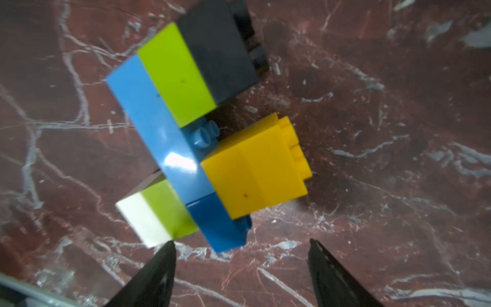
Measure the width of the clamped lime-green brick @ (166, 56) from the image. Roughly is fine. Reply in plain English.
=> 20 millimeters or so.
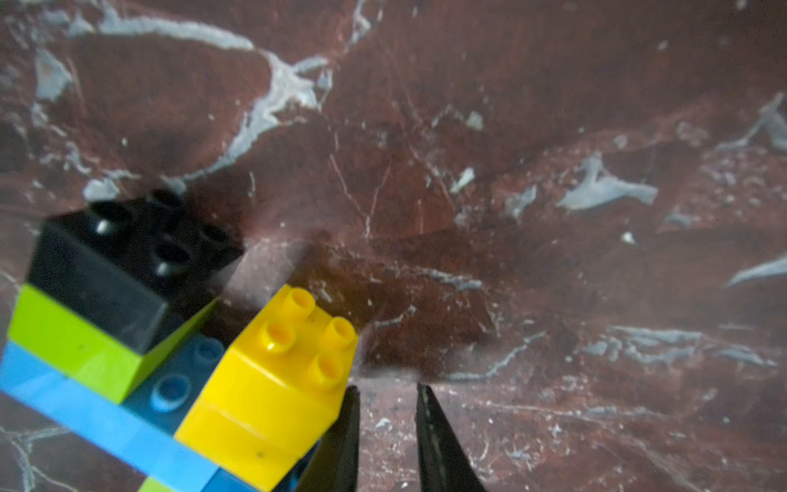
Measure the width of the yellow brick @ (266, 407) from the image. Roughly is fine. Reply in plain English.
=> 32 millimeters or so.
